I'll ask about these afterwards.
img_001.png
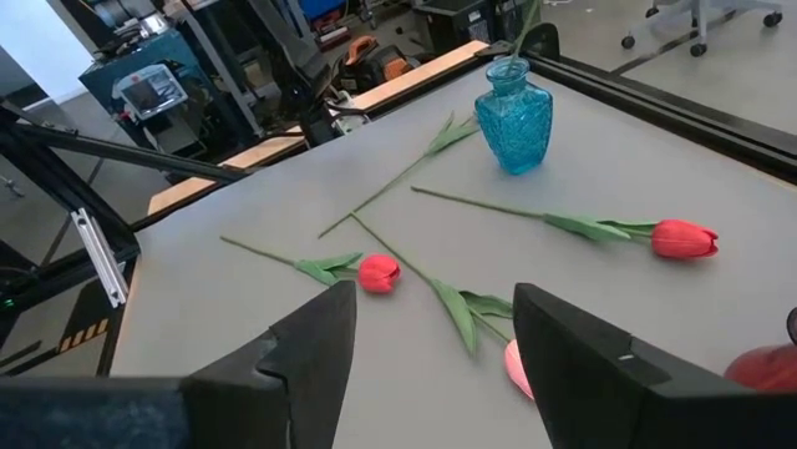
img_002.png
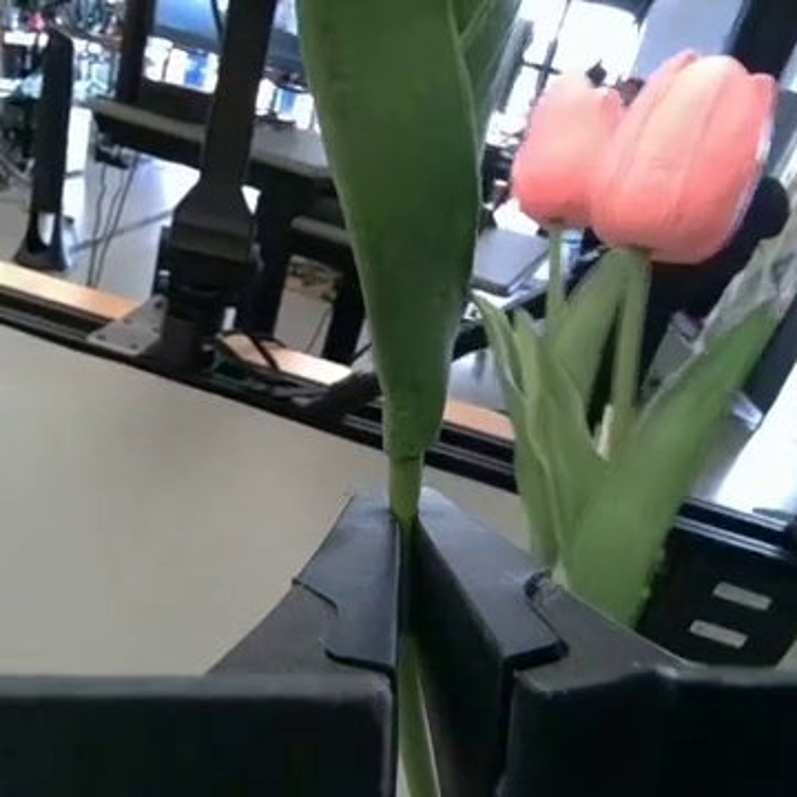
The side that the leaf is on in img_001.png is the right.
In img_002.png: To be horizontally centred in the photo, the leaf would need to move left.
